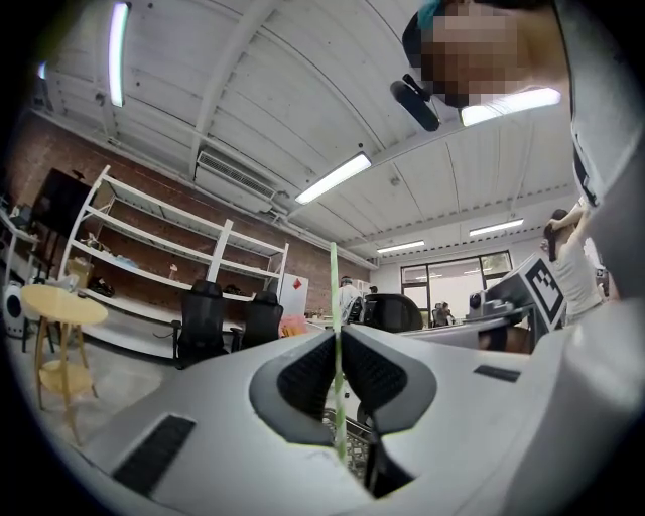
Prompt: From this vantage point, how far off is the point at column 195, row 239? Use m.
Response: The z-distance from the camera to the point at column 195, row 239 is 1.74m.

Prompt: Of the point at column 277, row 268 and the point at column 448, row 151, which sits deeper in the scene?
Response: Of the point at column 277, row 268 and the point at column 448, row 151, the one farther from the camera is the point at column 277, row 268.

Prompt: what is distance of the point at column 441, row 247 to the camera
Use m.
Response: Along the camera's viewing axis, the point at column 441, row 247 is 3.67m out.

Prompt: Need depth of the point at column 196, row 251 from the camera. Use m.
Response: The depth of the point at column 196, row 251 is 1.36m.

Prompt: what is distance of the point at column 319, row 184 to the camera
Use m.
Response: Along the camera's viewing axis, the point at column 319, row 184 is 1.69m out.

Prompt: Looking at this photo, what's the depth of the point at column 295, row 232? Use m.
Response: In this image, the depth of the point at column 295, row 232 is roughly 2.89m.

